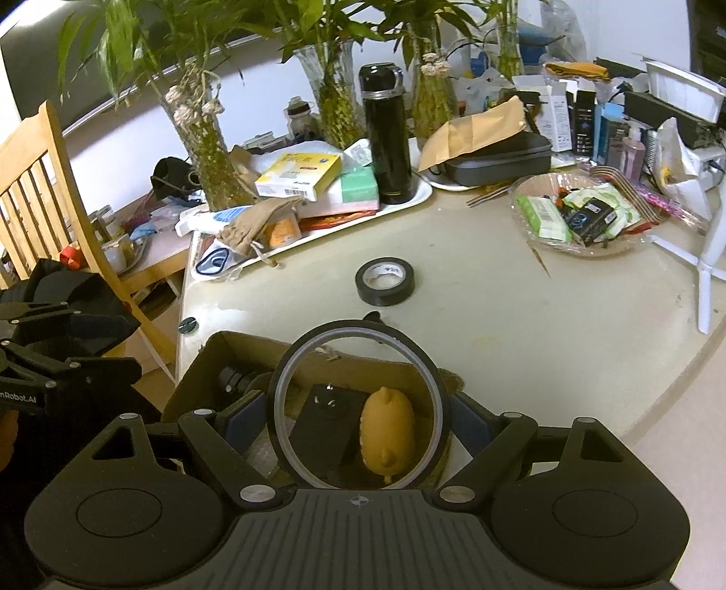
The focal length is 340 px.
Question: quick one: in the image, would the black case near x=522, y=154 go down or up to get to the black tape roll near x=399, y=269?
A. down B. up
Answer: A

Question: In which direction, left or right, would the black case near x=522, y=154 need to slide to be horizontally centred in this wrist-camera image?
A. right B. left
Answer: B

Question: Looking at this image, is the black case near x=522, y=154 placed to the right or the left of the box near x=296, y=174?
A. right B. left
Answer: A

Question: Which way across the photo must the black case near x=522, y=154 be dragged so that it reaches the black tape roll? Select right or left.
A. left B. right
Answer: A

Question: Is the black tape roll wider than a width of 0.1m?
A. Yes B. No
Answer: B

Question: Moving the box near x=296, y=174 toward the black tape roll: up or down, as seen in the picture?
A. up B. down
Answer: B

